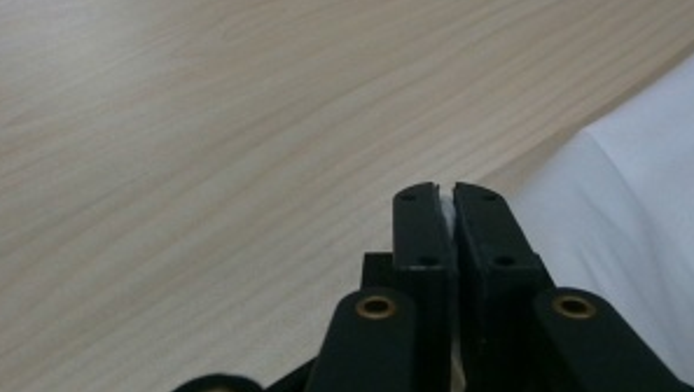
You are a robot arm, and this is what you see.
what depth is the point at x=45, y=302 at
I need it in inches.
7.6 inches
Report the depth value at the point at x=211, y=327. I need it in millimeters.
188 millimeters
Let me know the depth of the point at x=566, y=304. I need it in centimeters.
6.9 centimeters
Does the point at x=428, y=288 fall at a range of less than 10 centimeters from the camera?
yes
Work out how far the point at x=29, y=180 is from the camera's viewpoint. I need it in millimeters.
217 millimeters
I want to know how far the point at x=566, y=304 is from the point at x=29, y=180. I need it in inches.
8.5 inches
